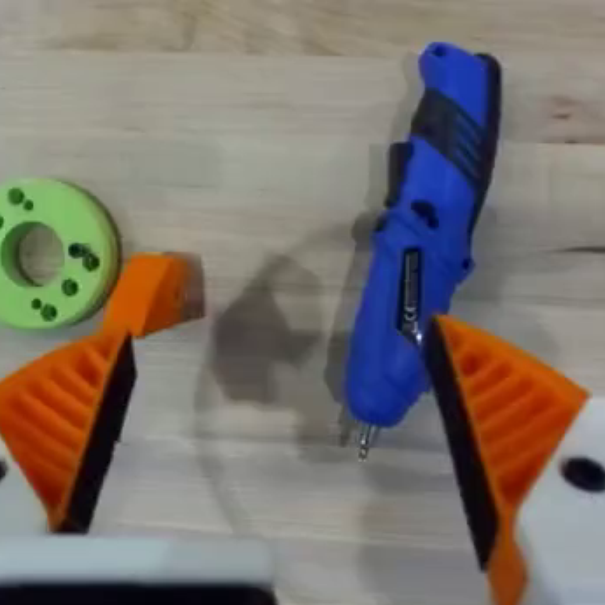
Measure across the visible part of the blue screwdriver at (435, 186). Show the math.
Actual size: about 19.9 cm
Edge pixels: (387, 426), (463, 49)
Apparent size = sqrt((463 - 387)^2 + (426 - 49)^2) = 385 px
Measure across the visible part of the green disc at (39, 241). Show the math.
Actual size: about 8.5 cm
Edge pixels: (39, 179), (39, 327)
Apparent size = 327 - 179 = 148 px
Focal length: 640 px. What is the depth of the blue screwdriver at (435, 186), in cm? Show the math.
Distance = focal length * actual size / apparent size = 640 * 19.9 / 385 = 33.1 cm
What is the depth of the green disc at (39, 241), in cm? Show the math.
Distance = focal length * actual size / apparent size = 640 * 8.5 / 148 = 36.8 cm
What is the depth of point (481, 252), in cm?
36.5
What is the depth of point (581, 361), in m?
0.364
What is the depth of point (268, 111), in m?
0.371
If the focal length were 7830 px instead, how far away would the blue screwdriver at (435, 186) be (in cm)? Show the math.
Distance = focal length * actual size / apparent size = 7830 * 19.9 / 385 = 404.7 cm
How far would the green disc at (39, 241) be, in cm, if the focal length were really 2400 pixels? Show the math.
Distance = focal length * actual size / apparent size = 2400 * 8.5 / 148 = 137.8 cm
